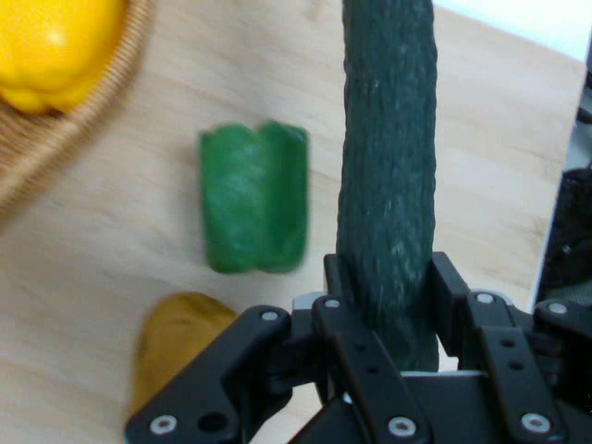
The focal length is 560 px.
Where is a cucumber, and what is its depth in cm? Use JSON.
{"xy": [388, 138], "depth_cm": 17.9}
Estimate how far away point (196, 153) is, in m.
0.345
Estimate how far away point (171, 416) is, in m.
0.107
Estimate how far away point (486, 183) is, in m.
0.367
